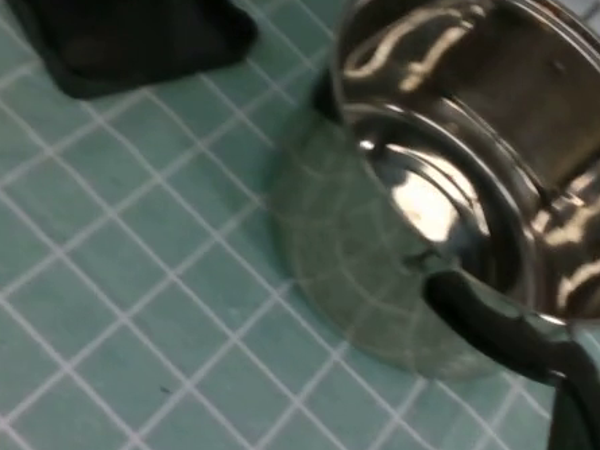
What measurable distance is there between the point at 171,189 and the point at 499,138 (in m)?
0.237

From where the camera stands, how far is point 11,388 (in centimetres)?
38.4

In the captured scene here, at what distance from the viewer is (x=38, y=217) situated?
431 mm

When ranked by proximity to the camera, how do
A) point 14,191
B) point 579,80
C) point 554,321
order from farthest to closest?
point 579,80 → point 14,191 → point 554,321

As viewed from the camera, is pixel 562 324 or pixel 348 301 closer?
pixel 562 324

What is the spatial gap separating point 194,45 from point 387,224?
0.209 metres

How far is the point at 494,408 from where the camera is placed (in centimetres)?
50.0

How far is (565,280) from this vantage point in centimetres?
52.4

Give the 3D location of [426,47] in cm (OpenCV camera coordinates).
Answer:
(8.3, -11.6, 53.2)

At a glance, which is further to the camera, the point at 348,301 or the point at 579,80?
the point at 579,80

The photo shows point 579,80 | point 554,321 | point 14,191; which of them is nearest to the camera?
point 554,321

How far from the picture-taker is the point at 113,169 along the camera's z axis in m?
0.465

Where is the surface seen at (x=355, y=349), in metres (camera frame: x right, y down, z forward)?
(0.032, 0.073, 0.477)

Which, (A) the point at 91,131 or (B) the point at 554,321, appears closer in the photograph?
(B) the point at 554,321

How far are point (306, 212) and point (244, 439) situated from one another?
0.414 feet

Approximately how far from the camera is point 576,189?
541mm

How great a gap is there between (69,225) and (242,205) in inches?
4.17

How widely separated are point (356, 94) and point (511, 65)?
0.340 ft

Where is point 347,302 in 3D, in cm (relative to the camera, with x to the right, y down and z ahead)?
(2.6, 4.3, 45.1)

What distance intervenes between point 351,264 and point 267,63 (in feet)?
0.624

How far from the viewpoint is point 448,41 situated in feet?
1.742

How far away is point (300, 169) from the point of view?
0.451 m

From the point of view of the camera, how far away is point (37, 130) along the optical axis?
456 mm
